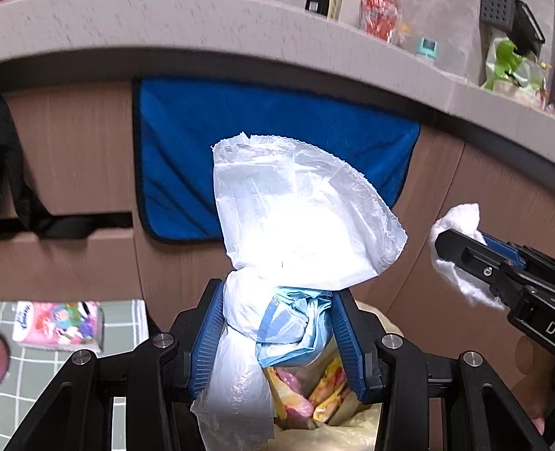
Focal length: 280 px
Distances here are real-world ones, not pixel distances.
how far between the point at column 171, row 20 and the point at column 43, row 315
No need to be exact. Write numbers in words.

Thirty-one centimetres.

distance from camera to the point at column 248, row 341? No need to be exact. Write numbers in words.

Ten centimetres.

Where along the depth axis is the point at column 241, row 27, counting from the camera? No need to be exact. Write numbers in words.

Nineteen centimetres.

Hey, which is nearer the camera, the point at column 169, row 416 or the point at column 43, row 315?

The point at column 169, row 416.

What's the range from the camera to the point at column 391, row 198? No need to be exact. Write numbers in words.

Forty centimetres.

